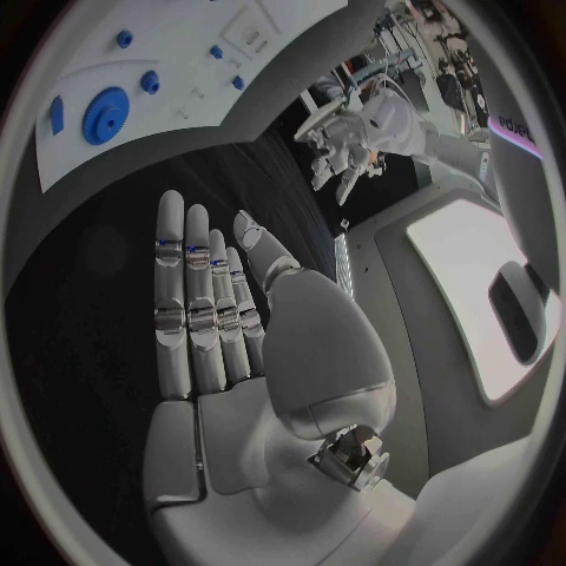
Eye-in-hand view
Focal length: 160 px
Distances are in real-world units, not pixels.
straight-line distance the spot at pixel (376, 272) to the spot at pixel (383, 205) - 1.6 meters
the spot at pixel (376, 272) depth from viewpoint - 2.0 meters
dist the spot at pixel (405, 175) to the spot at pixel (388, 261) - 1.7 meters
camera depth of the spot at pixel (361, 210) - 3.0 meters
